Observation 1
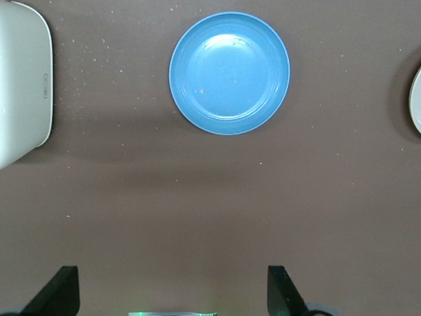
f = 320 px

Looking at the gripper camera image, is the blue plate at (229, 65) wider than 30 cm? No
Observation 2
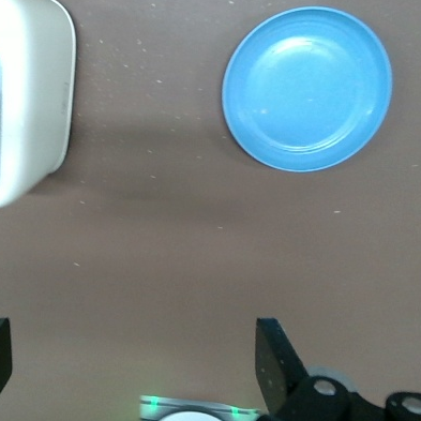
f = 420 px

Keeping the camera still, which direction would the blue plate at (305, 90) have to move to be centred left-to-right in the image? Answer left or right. Left
